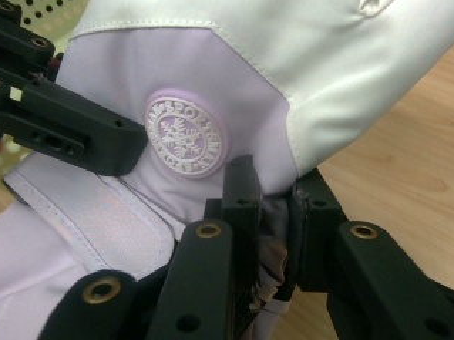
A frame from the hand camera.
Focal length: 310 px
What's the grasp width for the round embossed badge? The round embossed badge has a width of 2.6 centimeters.
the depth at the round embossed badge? Looking through the camera, the round embossed badge is about 8.5 centimeters away.
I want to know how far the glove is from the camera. Relative to the camera, the glove sits at a depth of 7.6 centimeters.
